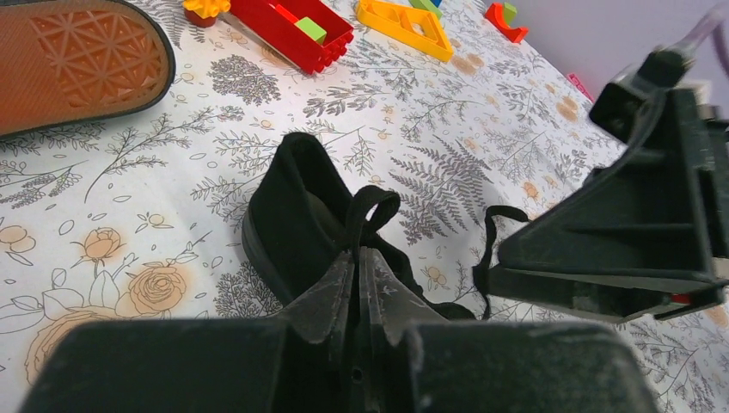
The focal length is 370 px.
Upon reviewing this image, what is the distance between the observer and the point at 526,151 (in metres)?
0.438

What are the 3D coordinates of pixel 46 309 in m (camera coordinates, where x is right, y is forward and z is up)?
(-0.152, 0.174, -0.047)

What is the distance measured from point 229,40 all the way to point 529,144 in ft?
1.157

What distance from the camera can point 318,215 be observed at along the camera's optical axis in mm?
202

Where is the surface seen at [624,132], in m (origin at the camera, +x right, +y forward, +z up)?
(0.178, 0.253, 0.054)

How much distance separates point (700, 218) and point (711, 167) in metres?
0.027

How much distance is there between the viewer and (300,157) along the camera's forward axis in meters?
0.202

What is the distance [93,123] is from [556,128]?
518 mm

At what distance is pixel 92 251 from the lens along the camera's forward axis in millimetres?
195

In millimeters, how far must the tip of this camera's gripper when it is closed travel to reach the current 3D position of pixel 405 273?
65

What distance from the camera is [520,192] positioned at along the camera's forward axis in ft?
1.259

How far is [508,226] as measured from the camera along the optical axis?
0.344 meters

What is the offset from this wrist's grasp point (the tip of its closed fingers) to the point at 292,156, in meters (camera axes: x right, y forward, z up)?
(-0.037, 0.048, 0.048)

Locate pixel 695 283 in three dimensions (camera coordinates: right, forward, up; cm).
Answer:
(13.0, 14.4, -2.9)

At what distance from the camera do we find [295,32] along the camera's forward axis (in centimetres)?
33.1

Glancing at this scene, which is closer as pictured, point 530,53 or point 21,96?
point 21,96

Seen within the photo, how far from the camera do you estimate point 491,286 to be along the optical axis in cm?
22.1

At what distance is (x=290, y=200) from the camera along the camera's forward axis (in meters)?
0.191

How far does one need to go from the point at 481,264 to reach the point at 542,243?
131mm

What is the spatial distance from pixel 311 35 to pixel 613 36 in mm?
531

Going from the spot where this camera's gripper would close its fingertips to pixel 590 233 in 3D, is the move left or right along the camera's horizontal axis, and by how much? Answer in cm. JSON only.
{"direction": "right", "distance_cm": 10.7}

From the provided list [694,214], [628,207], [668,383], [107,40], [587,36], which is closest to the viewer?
[694,214]

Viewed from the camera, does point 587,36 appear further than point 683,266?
Yes

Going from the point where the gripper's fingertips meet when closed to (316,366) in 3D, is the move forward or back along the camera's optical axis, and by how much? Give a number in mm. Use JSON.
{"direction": "back", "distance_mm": 102}

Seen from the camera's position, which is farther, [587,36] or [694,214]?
[587,36]

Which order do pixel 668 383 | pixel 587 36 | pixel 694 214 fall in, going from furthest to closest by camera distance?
pixel 587 36
pixel 668 383
pixel 694 214

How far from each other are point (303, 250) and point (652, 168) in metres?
0.174
